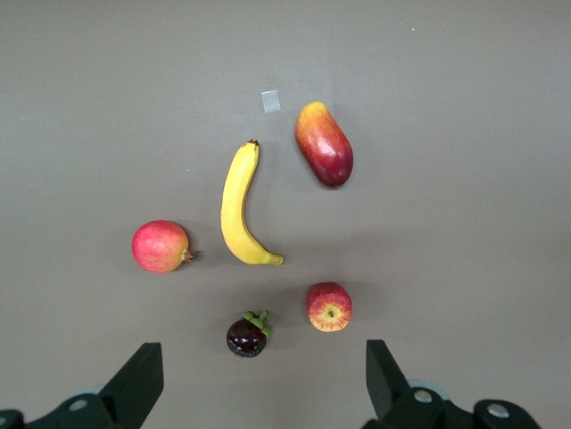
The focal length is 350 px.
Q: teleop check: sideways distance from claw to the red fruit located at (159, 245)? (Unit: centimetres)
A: left 17.0 cm
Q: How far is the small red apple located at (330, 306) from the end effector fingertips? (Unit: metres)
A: 0.339 m
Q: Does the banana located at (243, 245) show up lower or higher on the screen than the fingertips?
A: higher
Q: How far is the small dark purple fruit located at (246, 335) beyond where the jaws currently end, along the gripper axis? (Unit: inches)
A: 13.2 in
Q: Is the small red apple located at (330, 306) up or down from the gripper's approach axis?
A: down
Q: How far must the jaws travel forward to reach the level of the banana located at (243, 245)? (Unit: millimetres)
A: 341 mm
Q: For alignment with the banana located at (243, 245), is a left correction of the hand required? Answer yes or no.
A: yes
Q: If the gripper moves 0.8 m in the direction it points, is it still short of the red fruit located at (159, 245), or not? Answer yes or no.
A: no
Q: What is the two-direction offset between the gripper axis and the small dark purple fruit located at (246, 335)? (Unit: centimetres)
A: left 5.2 cm, then down 14.0 cm
